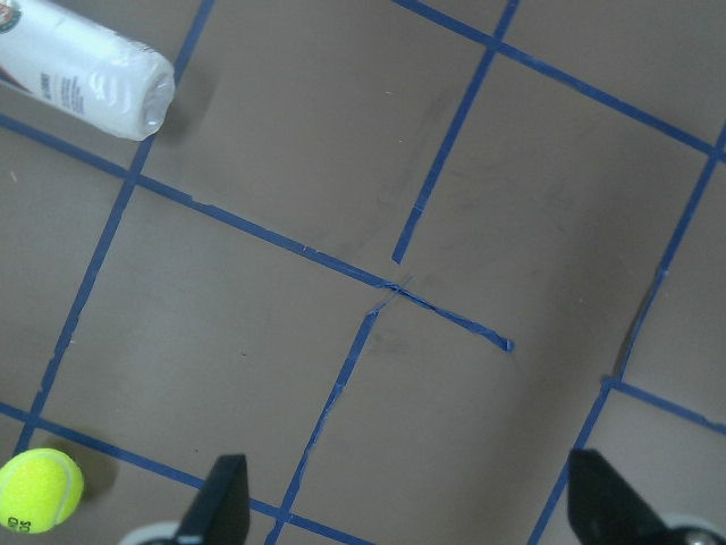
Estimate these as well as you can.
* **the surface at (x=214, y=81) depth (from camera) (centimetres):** 46
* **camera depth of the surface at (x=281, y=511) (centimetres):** 50
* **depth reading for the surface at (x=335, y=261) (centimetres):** 48
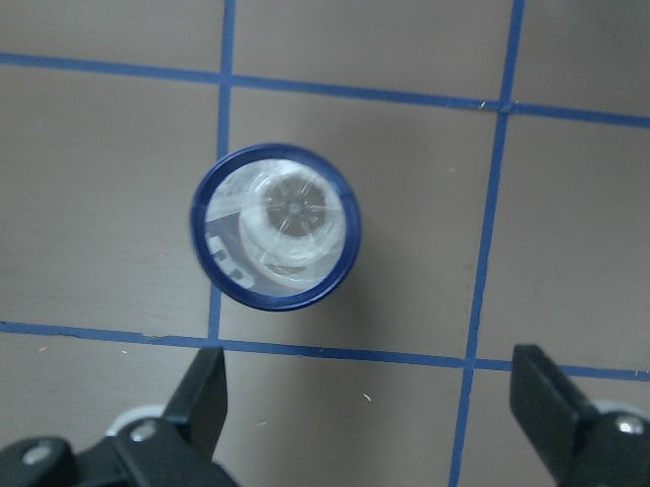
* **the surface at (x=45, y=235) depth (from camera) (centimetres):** 42
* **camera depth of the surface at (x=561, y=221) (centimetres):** 43
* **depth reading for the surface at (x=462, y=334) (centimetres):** 44
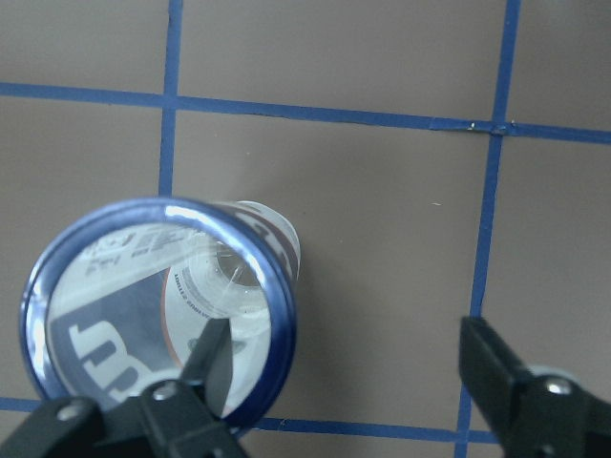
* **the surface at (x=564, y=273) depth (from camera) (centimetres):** 34
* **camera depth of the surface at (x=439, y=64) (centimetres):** 33
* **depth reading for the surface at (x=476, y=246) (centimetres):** 34
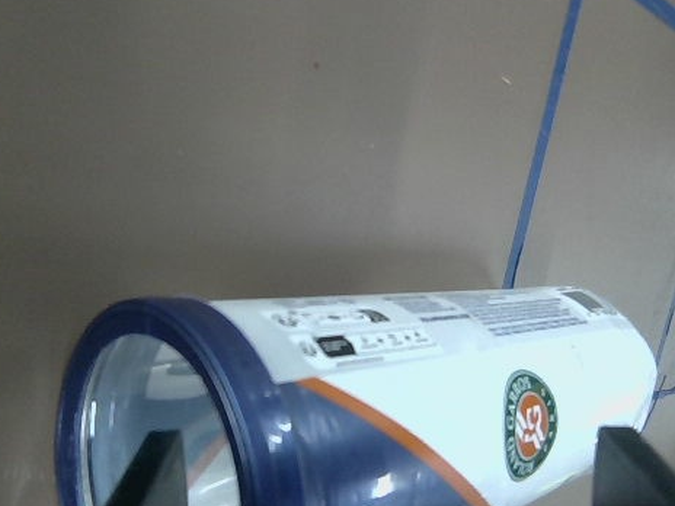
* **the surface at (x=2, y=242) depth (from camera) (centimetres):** 15
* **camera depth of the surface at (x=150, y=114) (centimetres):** 17
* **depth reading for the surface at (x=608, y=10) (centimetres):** 31
